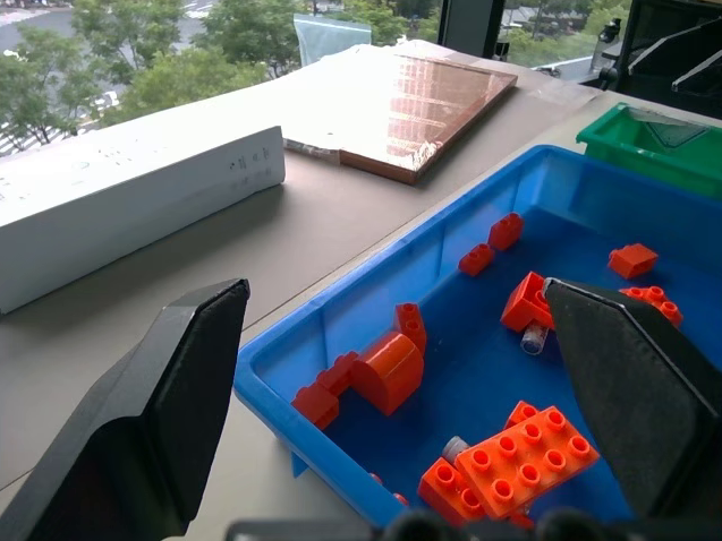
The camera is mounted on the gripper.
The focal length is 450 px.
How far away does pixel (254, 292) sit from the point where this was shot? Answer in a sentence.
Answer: From where the picture was taken, pixel (254, 292) is about 12.4 in away.
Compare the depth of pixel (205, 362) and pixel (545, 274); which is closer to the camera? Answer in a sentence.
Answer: Checking pixel (205, 362) against pixel (545, 274), the one with less depth is pixel (205, 362).
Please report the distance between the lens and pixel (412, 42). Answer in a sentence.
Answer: From where the picture was taken, pixel (412, 42) is about 30.8 in away.
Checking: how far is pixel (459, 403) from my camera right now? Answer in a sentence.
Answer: From where the picture was taken, pixel (459, 403) is about 9.7 in away.
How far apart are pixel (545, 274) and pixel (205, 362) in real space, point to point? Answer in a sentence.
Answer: The distance separating pixel (545, 274) and pixel (205, 362) is roughly 11.9 in.
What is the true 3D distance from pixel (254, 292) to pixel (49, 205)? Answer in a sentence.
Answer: In the real scene, pixel (254, 292) and pixel (49, 205) are separated by 5.4 in, point to point.
